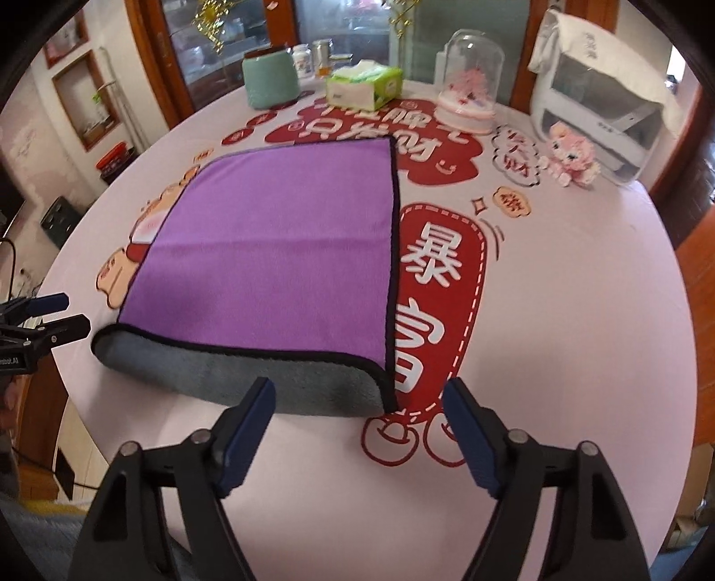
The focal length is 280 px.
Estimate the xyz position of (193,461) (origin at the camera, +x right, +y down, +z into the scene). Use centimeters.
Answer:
(-4.7, 4.4, 5.8)

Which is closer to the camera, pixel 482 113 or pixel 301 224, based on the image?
pixel 301 224

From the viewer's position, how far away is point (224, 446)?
0.067 metres

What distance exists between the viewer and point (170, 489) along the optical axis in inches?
5.83

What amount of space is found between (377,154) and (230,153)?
234 mm

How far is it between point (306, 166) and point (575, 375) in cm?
37.0

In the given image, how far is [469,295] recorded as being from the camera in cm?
22.1

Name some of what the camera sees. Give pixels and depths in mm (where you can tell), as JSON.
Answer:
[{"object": "white appliance", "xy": [599, 98]}, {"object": "tissue box", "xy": [362, 85], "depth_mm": 345}, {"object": "glass dome", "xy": [469, 85]}, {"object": "pink plush", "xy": [571, 151]}, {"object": "table", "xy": [581, 313], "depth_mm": 208}]

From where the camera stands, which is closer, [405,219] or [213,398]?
[213,398]

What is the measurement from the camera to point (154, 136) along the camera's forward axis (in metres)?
1.036

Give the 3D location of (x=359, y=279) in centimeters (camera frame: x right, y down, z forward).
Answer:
(0.1, -2.3, 22.7)

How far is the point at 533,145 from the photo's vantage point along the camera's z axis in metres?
0.356

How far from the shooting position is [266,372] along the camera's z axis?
18.1 cm

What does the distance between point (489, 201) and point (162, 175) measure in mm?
514

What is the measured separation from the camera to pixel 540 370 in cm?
18.7

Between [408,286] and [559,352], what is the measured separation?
0.152 meters

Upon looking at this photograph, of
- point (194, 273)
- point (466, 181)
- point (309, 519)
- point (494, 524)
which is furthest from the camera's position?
point (466, 181)

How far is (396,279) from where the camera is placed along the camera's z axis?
0.228 meters
